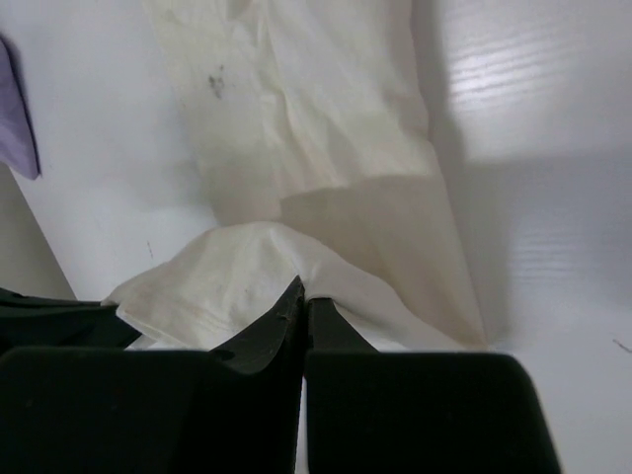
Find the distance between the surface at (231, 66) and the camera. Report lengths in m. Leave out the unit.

0.252

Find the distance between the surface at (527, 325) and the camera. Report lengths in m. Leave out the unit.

0.210

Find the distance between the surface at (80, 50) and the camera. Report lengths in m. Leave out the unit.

0.347

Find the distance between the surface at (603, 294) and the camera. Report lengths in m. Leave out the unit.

0.182

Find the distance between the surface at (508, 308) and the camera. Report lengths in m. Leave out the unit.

0.212

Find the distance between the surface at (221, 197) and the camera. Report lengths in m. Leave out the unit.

0.308

